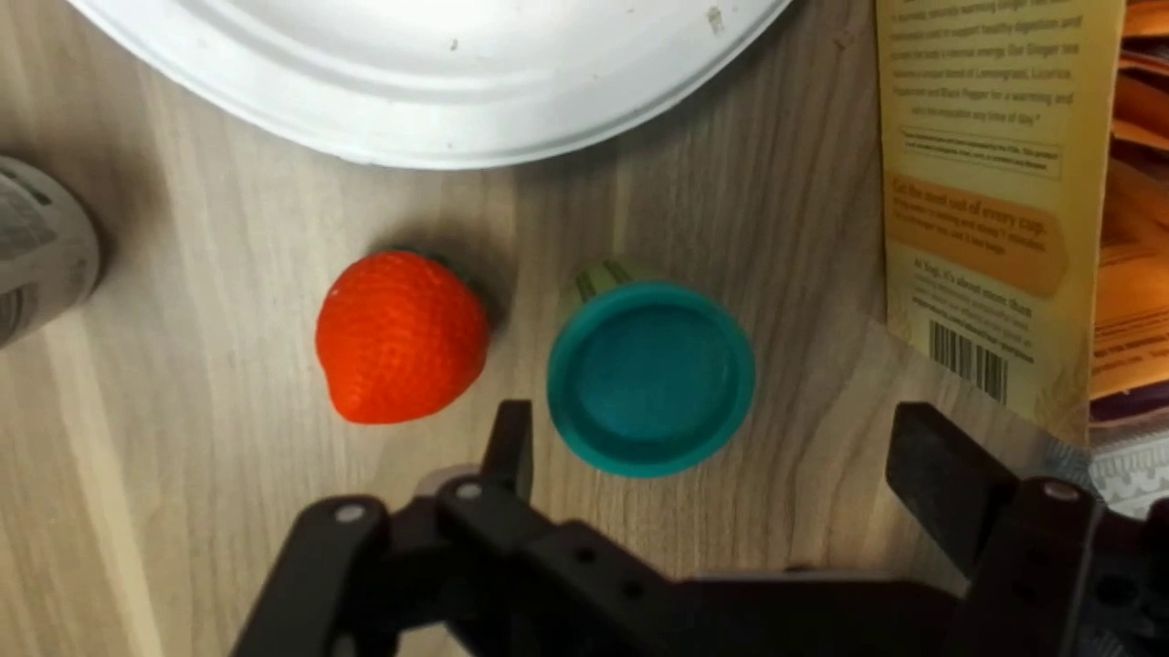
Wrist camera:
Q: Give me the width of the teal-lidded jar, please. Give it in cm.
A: I'd estimate 5.1 centimeters.
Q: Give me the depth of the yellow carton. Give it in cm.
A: 14.5 centimeters, roughly.
